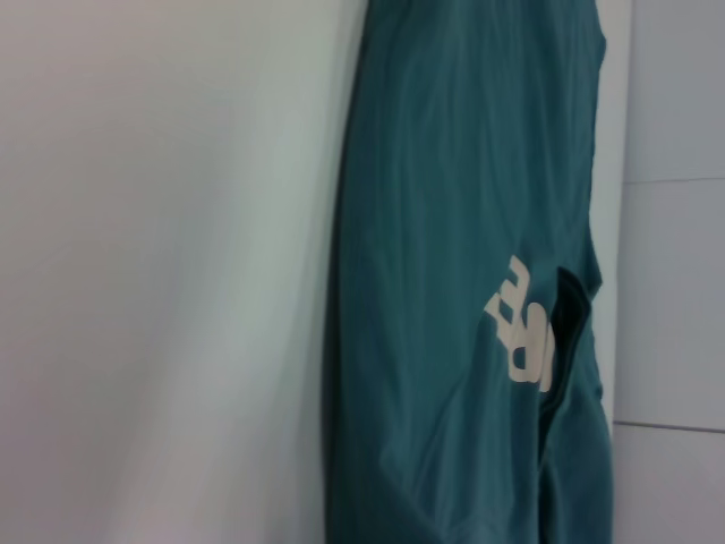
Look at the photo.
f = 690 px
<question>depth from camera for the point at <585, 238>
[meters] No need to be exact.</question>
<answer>Approx. 0.64 m</answer>
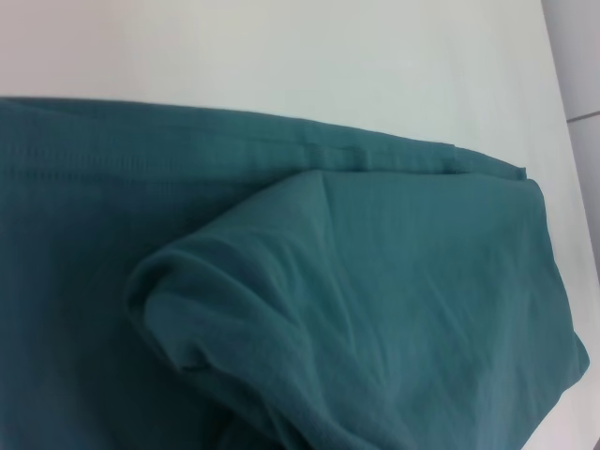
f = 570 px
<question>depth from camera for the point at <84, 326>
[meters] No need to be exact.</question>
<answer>Approx. 0.18 m</answer>
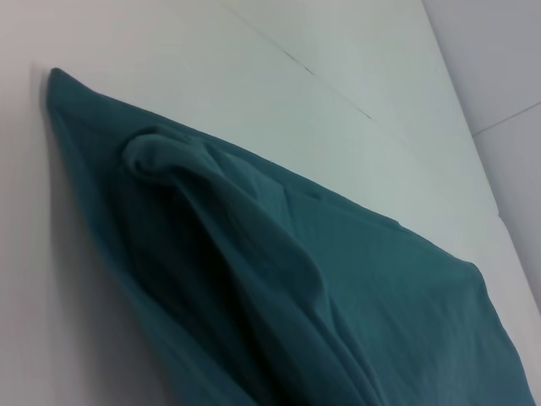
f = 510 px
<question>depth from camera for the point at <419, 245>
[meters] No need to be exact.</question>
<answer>Approx. 0.51 m</answer>
